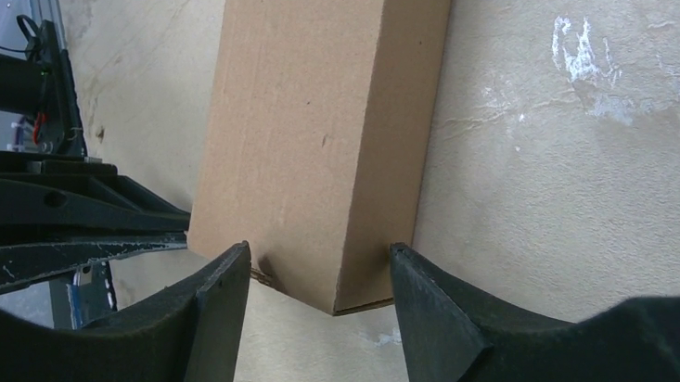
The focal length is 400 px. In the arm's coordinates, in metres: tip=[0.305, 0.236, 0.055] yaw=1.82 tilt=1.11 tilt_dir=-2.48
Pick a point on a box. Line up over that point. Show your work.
Box: at (339, 4)
Spot straight below the gripper: (319, 267)
Offset right in the image: about 0.021 m
Offset up in the image: about 0.093 m
Image right, in the arm's axes = (cos(yaw), sin(yaw)) = (cos(1.82), sin(1.82)) = (-0.247, 0.969)
Image up, in the arm's axes = (-sin(yaw), cos(yaw)) = (-0.969, -0.247)
Move = offset right * image right + offset up * image up = 0.021 * (-0.247, 0.969) + 0.093 * (-0.969, -0.247) = (-0.095, -0.003) m
New position = tip + move = (0.305, 0.236) + (-0.095, -0.003) = (0.210, 0.233) m
Distance to move = sqrt((-0.095)^2 + (-0.003)^2) = 0.095 m
Lined up to begin with (within 0.02 m)? 0.095 >= 0.02, so no
